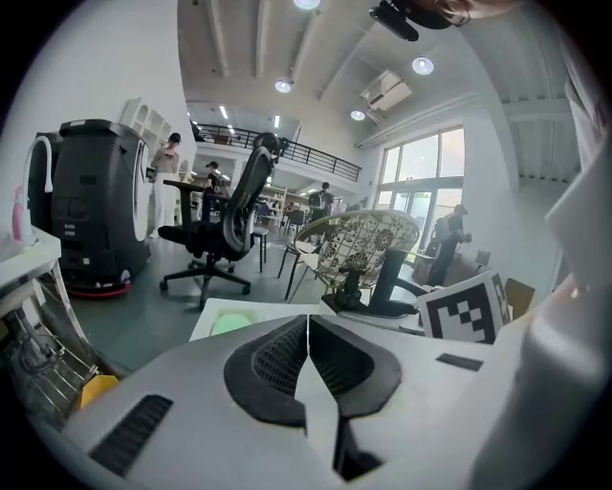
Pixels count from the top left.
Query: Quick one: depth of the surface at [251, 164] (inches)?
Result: 25.9 inches.
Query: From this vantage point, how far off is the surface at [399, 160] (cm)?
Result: 420.5 centimetres.
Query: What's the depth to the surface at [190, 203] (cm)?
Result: 62.6 centimetres.
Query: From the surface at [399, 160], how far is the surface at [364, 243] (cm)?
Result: 577.0 centimetres.
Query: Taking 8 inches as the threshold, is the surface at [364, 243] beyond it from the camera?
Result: Yes.
